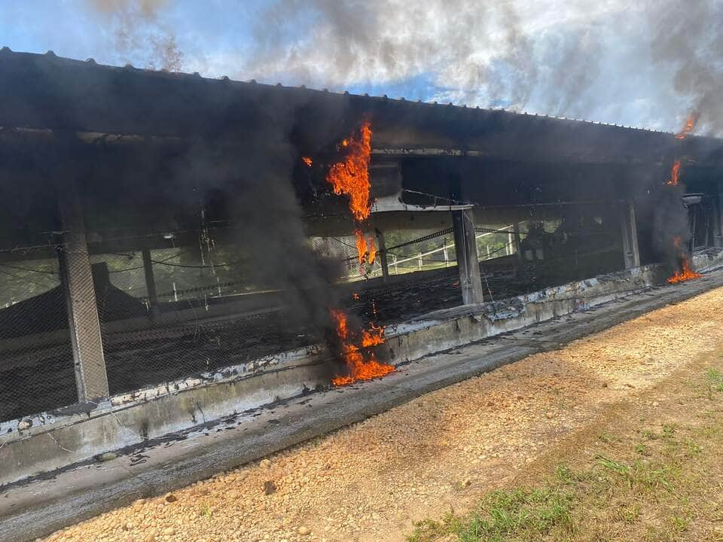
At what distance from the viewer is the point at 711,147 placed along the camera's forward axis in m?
13.2

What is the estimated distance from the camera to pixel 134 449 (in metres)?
4.72

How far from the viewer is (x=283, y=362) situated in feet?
19.6

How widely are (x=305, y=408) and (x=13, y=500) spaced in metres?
2.75

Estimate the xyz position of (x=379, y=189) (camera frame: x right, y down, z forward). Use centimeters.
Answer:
(28, -129, 730)

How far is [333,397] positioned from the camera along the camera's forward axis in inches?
225

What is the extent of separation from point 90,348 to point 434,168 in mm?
6051

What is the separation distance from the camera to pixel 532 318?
30.0 ft

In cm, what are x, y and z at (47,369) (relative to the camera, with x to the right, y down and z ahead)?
(-598, 188, 880)

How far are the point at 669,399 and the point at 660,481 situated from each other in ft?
5.88

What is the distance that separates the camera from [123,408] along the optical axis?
4.82 meters

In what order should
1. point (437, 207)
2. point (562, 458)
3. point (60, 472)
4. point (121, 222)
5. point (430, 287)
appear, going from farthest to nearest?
point (430, 287)
point (121, 222)
point (437, 207)
point (60, 472)
point (562, 458)

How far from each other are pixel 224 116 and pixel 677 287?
11503 mm

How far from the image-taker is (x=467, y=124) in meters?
7.65

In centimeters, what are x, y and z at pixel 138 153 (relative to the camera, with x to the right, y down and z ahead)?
(-262, -138, 544)

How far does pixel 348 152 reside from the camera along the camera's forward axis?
258 inches

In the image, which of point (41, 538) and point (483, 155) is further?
point (483, 155)

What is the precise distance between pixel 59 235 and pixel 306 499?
3.72 meters

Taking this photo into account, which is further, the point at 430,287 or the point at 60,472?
the point at 430,287

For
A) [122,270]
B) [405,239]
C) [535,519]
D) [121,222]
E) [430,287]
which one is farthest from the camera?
[405,239]

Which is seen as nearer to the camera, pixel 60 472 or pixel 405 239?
pixel 60 472

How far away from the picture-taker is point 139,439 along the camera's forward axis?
16.0ft

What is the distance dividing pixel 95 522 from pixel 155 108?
3837 millimetres
